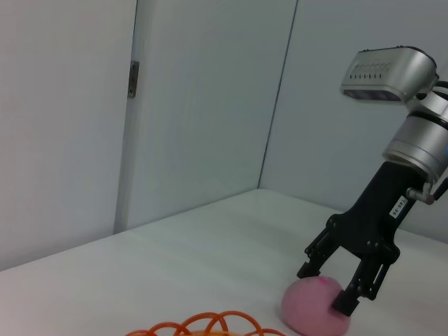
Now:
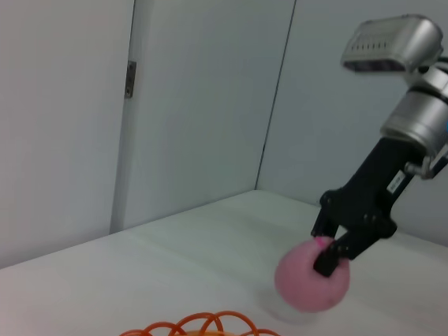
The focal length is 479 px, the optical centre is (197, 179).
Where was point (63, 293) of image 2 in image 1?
[67, 294]
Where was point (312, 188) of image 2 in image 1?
[316, 187]
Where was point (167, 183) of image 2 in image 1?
[170, 183]
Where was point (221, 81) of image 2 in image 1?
[224, 81]
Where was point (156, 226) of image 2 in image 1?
[160, 226]
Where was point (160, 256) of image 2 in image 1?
[164, 256]
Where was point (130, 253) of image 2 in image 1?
[134, 253]
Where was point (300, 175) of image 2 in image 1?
[303, 174]
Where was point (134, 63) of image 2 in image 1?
[137, 63]
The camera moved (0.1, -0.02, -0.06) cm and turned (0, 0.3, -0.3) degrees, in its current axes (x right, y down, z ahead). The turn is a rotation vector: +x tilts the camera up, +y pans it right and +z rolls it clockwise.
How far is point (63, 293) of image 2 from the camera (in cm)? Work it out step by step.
In image 1: (67, 294)
Lens distortion: small
Without the rotation = (67, 294) rotated by (0, -0.3, 0.3) degrees = (64, 293)
Parallax in x = 64 - 63 = 1 px, too small to triangulate
Estimated depth ≈ 46.2 cm
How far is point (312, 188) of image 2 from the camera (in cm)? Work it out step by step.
In image 1: (316, 187)
Lens distortion: small
Without the rotation = (316, 187) rotated by (0, -0.3, 0.3) degrees = (313, 188)
Parallax in x = 313 - 312 = 1 px, too small to triangulate
Estimated depth ≈ 89.7 cm
